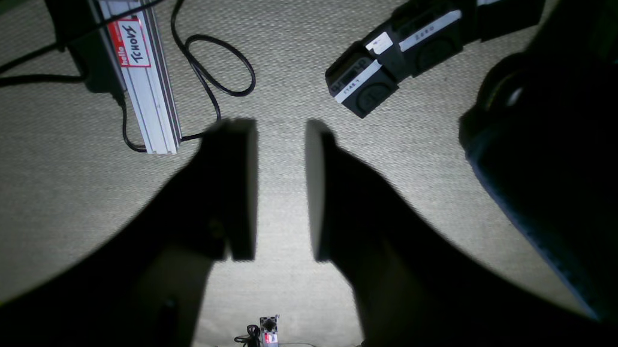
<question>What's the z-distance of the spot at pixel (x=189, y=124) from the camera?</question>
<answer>About 0.683 m</answer>
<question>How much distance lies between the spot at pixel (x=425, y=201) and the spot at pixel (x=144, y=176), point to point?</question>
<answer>About 0.734 m</answer>
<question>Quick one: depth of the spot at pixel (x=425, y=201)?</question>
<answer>About 0.917 m</answer>
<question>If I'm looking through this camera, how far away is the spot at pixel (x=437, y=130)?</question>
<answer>About 0.770 m</answer>
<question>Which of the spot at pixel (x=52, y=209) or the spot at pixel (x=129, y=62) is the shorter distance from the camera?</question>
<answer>The spot at pixel (x=129, y=62)</answer>
